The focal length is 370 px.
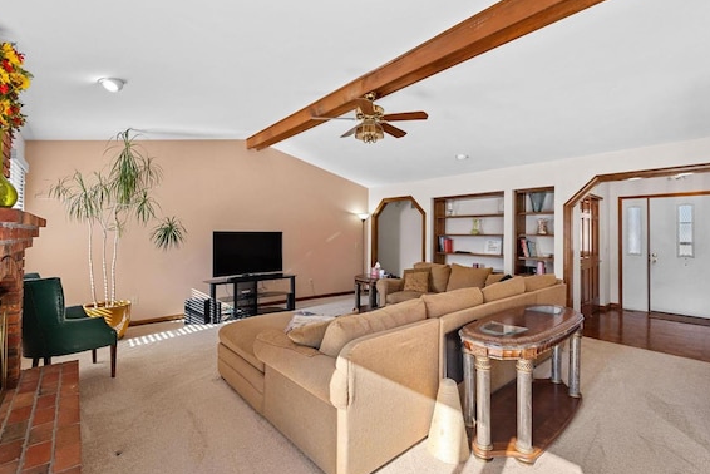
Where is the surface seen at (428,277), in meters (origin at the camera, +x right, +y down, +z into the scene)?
(1.10, 0.61, 5.50)

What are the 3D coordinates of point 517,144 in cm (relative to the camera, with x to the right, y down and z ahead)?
(208, -118, 469)

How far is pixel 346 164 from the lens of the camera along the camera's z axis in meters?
6.63

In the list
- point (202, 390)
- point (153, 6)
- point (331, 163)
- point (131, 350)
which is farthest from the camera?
point (331, 163)

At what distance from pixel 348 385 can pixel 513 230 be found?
14.8 ft

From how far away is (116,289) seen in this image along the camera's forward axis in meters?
5.11

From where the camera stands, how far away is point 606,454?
216 centimetres

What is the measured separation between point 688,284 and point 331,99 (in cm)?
593

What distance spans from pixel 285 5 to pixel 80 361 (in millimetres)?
3803

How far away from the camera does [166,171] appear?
5.43m

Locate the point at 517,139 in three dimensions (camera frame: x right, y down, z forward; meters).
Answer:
(2.02, -1.21, 4.55)

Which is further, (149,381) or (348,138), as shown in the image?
(348,138)

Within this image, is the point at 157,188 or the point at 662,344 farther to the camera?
the point at 157,188

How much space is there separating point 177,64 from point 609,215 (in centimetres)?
658

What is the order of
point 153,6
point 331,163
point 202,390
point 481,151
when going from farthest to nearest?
point 331,163, point 481,151, point 202,390, point 153,6

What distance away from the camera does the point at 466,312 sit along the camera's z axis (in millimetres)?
2602

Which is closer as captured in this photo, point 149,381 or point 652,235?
point 149,381

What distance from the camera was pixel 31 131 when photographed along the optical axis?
14.0 feet

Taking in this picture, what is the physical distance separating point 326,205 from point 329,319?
471 centimetres

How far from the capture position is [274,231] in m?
6.47

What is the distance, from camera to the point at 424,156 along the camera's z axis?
5579mm

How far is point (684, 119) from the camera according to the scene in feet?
11.6

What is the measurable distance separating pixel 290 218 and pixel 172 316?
2437mm
